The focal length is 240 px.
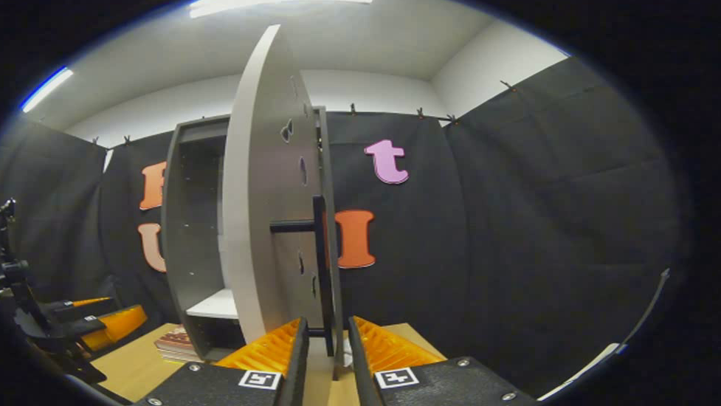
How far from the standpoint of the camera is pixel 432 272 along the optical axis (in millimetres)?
1087

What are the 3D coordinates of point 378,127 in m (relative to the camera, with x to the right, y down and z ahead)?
(0.115, -0.502, 1.313)

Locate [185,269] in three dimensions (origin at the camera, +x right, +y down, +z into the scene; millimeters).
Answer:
(-459, 191, 471)

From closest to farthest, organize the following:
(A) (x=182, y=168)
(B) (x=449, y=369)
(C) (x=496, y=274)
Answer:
(B) (x=449, y=369) → (A) (x=182, y=168) → (C) (x=496, y=274)

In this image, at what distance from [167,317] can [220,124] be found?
1.079 metres

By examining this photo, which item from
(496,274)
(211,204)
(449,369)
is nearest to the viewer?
(449,369)

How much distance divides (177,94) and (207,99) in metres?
0.355

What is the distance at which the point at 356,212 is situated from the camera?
1.105m

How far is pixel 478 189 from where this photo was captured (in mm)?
1113

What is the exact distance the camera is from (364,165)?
1.197 m

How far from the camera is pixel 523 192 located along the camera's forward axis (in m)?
0.864

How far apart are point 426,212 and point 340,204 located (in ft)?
1.432

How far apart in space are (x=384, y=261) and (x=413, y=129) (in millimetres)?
881

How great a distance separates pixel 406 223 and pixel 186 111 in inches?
69.53

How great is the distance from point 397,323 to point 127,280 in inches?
55.75

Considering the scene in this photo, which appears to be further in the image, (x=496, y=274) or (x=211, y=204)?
(x=496, y=274)

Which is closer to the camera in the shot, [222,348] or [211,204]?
[222,348]

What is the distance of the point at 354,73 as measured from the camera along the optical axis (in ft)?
6.390

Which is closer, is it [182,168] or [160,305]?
[182,168]

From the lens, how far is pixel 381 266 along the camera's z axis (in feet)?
3.467

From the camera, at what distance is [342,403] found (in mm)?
385

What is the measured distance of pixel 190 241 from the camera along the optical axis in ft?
1.703

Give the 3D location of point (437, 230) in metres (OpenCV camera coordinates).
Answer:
(0.400, 0.150, 1.150)
